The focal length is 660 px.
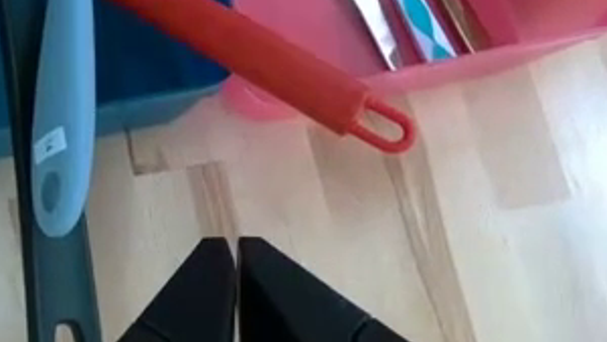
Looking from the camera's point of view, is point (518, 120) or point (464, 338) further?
point (518, 120)

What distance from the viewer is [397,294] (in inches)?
12.70

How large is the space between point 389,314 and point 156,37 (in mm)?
170

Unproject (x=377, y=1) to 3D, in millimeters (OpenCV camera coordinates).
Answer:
(36, -87, 347)

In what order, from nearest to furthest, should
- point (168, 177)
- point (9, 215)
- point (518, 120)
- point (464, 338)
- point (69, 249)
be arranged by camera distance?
point (69, 249) → point (9, 215) → point (168, 177) → point (464, 338) → point (518, 120)

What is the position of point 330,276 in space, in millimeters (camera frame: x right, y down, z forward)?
(11, 49, 314)

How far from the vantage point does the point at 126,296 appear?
0.919 ft

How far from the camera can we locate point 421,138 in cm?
34.6

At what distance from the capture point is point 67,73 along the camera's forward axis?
0.200 meters

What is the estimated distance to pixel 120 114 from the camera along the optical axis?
0.813ft

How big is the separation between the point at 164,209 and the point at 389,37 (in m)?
0.145

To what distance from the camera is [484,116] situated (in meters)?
0.361

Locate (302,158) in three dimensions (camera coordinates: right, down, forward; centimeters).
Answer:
(-0.2, -0.6, 32.2)

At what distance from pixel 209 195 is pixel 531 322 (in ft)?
0.549

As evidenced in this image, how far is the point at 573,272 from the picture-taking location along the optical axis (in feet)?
1.167

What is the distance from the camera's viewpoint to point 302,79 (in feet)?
0.763

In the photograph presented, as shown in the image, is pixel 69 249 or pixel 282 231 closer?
pixel 69 249

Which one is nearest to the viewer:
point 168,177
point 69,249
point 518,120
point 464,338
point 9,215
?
point 69,249

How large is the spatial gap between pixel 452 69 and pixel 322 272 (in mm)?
108

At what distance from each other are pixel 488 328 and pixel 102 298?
0.599ft

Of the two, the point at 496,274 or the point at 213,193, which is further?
the point at 496,274

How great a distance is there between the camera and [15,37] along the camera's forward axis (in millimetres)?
215

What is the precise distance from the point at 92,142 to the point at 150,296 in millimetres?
110
